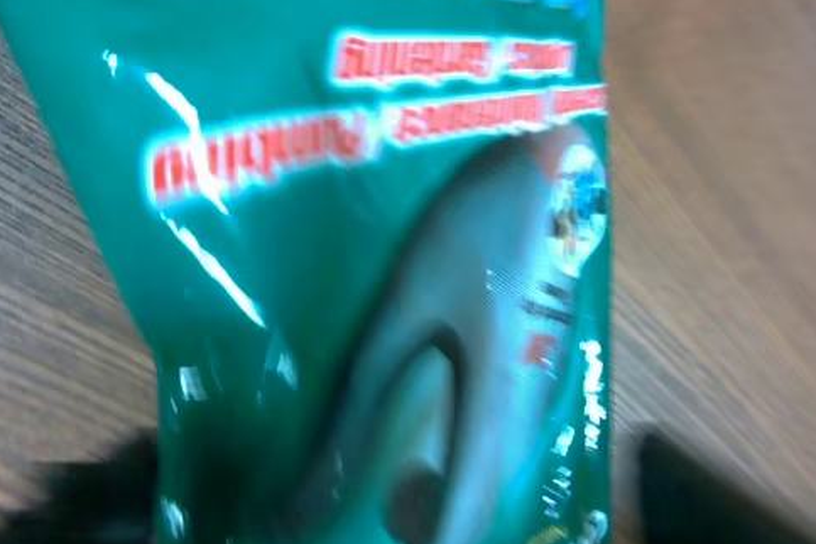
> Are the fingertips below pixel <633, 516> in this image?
no
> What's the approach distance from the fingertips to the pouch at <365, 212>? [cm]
2.4 cm
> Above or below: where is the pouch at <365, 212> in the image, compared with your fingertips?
above
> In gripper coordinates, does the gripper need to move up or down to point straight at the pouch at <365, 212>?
up
